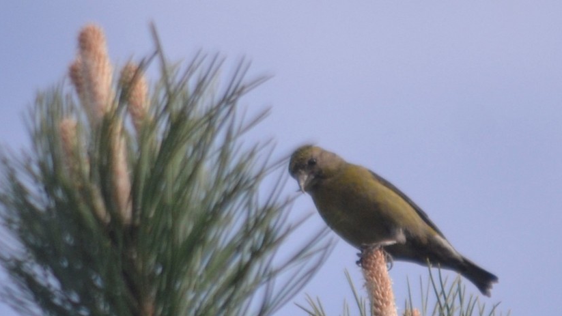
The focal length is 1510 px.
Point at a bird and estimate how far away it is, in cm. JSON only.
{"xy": [377, 214], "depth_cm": 89.7}
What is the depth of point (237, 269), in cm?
45.5
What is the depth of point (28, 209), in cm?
45.9
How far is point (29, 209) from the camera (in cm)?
45.9
